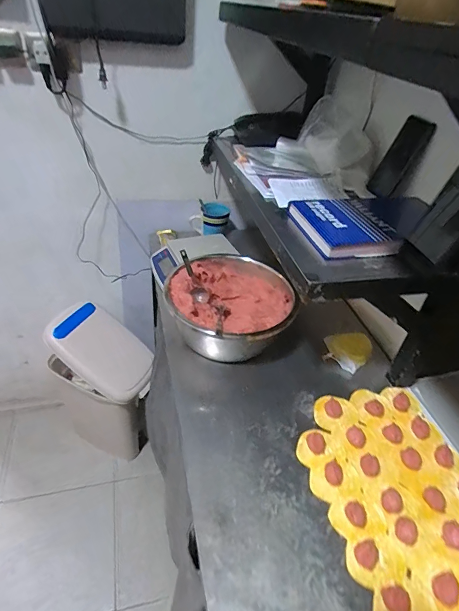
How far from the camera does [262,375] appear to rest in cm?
79.9

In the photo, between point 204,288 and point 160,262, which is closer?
point 204,288

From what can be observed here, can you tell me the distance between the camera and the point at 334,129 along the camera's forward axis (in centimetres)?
85.6

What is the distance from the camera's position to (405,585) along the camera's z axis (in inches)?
20.42

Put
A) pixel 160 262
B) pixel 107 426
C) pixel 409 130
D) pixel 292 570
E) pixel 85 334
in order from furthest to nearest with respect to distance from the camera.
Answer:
1. pixel 107 426
2. pixel 85 334
3. pixel 160 262
4. pixel 409 130
5. pixel 292 570

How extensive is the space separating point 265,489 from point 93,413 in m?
1.149

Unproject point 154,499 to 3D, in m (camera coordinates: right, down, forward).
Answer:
(-0.250, 0.647, 1.263)

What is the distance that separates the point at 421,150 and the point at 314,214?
29.5cm

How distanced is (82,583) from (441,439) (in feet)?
3.582

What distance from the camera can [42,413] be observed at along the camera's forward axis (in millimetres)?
1594

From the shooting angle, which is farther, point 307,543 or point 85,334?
point 85,334

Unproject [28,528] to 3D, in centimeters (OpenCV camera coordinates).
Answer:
(-65.0, 72.1, 122.3)

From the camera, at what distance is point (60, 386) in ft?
5.056

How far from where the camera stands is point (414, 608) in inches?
19.65

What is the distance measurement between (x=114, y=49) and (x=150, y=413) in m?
0.973

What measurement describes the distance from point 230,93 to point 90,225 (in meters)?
0.664

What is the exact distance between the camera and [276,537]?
56.1cm

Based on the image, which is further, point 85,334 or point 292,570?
point 85,334

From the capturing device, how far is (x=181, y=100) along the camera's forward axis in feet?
4.009

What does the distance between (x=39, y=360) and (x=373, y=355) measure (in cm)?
122.9

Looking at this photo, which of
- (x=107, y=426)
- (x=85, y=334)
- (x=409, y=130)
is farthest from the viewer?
(x=107, y=426)

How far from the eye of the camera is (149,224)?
3.831ft

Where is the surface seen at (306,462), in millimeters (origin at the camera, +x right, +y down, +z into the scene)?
(132, 272, 654)
